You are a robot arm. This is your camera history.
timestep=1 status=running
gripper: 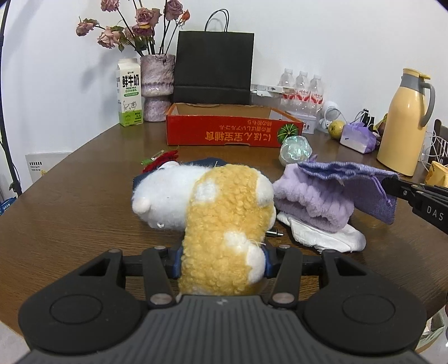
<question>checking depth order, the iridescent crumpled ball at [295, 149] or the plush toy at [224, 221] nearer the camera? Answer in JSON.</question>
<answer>{"value": "plush toy"}</answer>
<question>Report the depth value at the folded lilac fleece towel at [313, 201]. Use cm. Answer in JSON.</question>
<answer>{"value_cm": 20.3}</answer>
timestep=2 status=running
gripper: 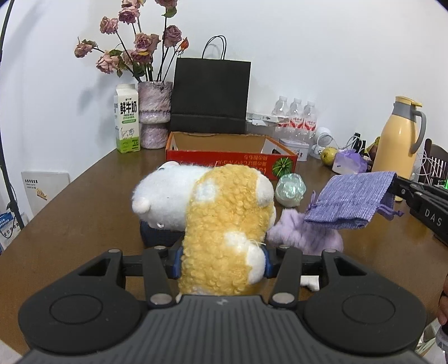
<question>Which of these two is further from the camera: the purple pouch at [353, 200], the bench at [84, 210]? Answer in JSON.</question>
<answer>{"value": "bench"}</answer>
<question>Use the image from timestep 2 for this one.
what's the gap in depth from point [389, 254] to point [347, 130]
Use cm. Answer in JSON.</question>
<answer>{"value_cm": 54.9}</answer>
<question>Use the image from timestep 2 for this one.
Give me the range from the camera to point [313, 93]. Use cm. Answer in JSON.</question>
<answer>{"value_cm": 75.4}</answer>
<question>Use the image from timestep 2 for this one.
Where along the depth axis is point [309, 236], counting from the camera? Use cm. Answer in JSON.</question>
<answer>{"value_cm": 23.2}</answer>
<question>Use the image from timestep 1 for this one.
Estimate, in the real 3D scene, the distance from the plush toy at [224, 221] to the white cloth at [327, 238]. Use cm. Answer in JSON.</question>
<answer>{"value_cm": 14.7}</answer>
